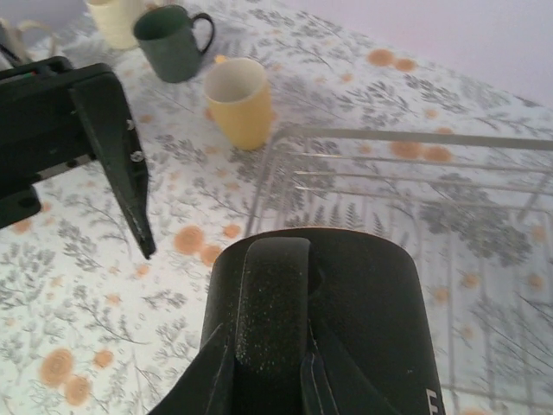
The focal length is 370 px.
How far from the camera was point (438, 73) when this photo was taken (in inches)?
21.69

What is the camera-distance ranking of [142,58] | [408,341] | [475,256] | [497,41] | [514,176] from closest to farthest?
[408,341] < [475,256] < [514,176] < [497,41] < [142,58]

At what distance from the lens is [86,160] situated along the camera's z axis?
20.6 centimetres

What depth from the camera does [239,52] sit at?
64.0cm

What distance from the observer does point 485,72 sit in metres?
0.521

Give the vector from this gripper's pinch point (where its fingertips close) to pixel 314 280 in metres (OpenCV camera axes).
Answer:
(0.011, -0.014, 0.010)

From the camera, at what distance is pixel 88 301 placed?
1.445 ft

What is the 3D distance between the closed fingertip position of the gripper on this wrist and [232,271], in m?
0.033

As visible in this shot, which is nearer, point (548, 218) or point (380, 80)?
point (548, 218)

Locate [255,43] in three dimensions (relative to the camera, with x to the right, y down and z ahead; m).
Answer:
(-0.038, -0.286, 0.648)

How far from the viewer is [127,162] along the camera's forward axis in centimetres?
15.7

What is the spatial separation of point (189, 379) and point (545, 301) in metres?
0.427

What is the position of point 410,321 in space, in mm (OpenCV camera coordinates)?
(40, 34, 111)

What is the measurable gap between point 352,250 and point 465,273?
13.34 inches

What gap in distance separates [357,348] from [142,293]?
38.9 centimetres

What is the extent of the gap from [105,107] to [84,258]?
37.4 cm

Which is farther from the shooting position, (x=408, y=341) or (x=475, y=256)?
(x=475, y=256)

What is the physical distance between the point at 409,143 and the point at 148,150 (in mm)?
374

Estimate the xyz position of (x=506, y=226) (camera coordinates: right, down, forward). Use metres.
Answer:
(0.257, 0.021, 0.420)

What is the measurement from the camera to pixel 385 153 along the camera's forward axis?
1.616 ft

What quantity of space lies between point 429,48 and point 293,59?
20.7 cm

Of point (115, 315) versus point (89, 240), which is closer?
point (115, 315)

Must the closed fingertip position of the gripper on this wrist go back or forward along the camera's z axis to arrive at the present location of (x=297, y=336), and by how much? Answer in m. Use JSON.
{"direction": "back", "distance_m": 0.020}

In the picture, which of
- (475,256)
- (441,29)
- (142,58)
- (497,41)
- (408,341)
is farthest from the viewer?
(142,58)

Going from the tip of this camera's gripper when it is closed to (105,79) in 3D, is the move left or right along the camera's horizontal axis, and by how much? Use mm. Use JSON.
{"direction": "left", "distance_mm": 75}

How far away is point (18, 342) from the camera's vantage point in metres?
0.425

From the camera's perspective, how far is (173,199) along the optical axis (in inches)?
19.69
